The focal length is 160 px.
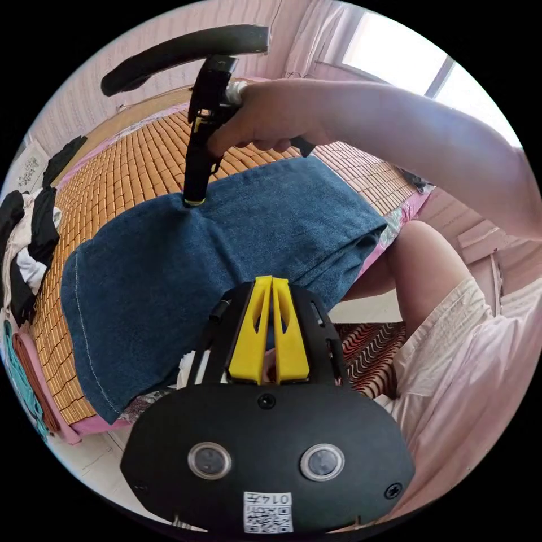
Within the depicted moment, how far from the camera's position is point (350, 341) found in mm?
399

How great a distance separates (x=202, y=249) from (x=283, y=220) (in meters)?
0.134

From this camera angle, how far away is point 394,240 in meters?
0.382

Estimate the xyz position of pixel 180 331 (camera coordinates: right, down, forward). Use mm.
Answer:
(-120, 71, 176)

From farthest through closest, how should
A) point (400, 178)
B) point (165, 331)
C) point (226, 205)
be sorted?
point (400, 178), point (226, 205), point (165, 331)

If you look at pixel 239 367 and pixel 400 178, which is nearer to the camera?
pixel 239 367

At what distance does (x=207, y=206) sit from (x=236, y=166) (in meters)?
0.146

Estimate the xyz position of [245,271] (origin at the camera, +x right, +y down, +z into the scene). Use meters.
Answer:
(-0.040, -0.006, 0.213)

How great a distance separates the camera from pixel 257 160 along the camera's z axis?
314 mm

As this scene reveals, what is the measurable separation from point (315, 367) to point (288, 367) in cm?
1.2

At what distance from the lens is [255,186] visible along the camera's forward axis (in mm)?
261

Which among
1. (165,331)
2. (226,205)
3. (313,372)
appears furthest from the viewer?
(226,205)

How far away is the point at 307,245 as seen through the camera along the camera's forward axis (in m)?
0.242

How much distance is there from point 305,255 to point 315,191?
15.0 centimetres

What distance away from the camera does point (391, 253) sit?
394 mm

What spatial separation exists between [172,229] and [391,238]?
0.498m

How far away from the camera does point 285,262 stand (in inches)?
8.96

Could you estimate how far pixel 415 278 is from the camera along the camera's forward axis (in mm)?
281

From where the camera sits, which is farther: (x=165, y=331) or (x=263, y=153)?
(x=263, y=153)

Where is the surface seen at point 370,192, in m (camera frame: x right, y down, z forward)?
(0.258, -0.226, 0.347)

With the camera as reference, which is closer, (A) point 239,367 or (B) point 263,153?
(A) point 239,367

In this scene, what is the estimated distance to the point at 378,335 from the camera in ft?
1.076

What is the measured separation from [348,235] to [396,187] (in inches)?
15.48
